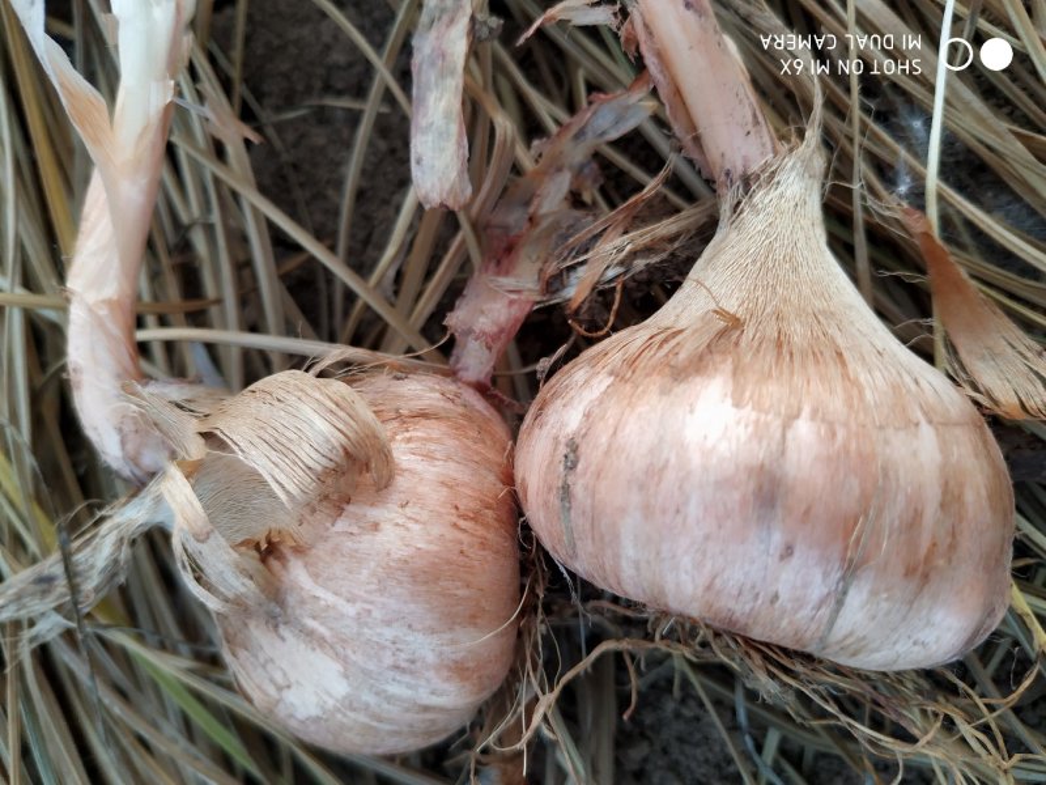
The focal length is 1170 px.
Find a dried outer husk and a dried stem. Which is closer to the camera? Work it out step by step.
Dried outer husk: pixel (776, 458), depth ≈ 8.1 cm
Dried stem: pixel (532, 232), depth ≈ 10.4 cm
Compare the depths: 8.1 < 10.4
Closer: dried outer husk
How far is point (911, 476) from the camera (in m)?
0.082
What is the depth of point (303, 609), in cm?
9.4
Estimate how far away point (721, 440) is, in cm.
8.1
